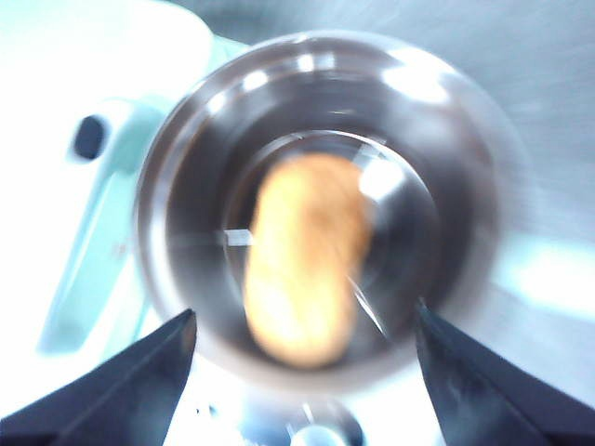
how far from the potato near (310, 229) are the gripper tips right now around 56 mm
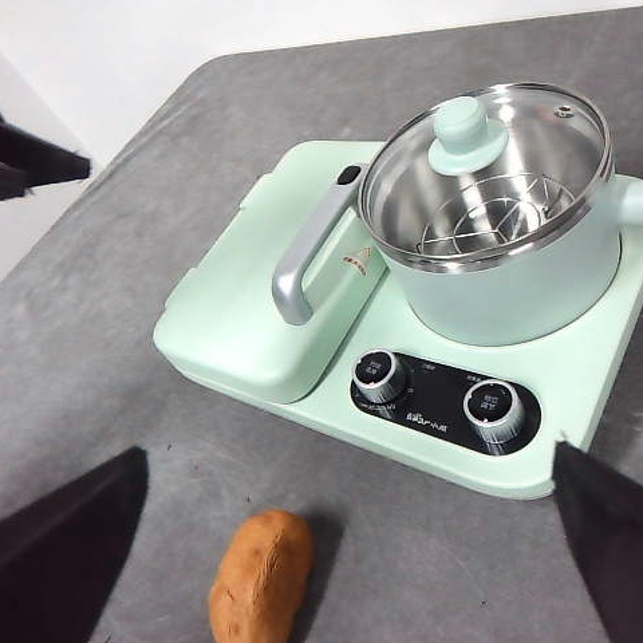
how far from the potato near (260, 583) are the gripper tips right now around 293 mm
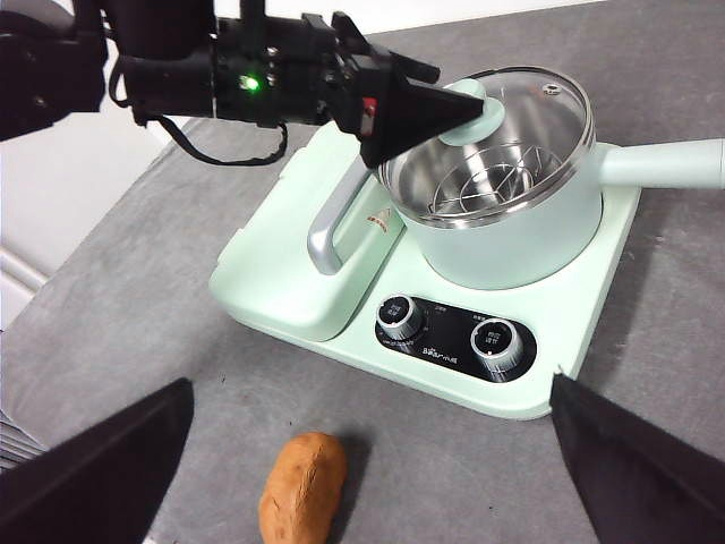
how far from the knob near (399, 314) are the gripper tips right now around 285 mm
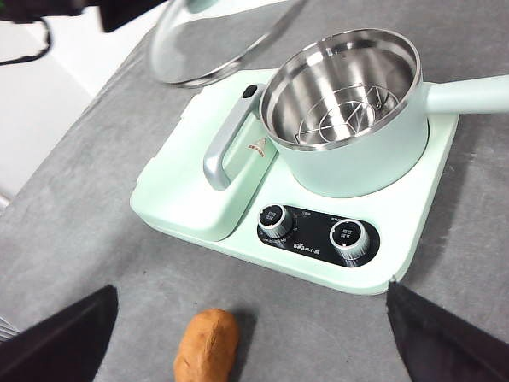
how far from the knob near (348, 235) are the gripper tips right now around 249 mm
